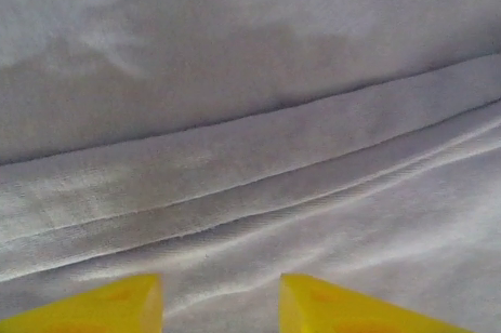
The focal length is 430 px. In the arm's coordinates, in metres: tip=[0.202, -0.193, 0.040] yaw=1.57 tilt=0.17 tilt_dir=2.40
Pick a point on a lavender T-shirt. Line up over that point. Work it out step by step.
Lavender T-shirt: at (209, 72)
Where the gripper would land: (209, 239)
Gap right in the picture ≈ 0.000 m
Gap up in the picture ≈ 0.045 m
Picture right, in the arm's axes = (cos(yaw), sin(yaw)) = (cos(1.57), sin(1.57)) = (0.001, 1.000)
Picture up, in the arm's axes = (-sin(yaw), cos(yaw)) = (-1.000, 0.001)
Move = gap right × picture right + gap up × picture up = 0.000 × (0.001, 1.000) + 0.045 × (-1.000, 0.001) = (-0.045, 0.000) m
New position = tip + move = (0.202, -0.193) + (-0.045, 0.000) = (0.157, -0.193) m
Length of the move = √((-0.045)² + 0.000²) = 0.045 m
Already lined up (within 0.02 m)? 0.045 ≥ 0.02, so no
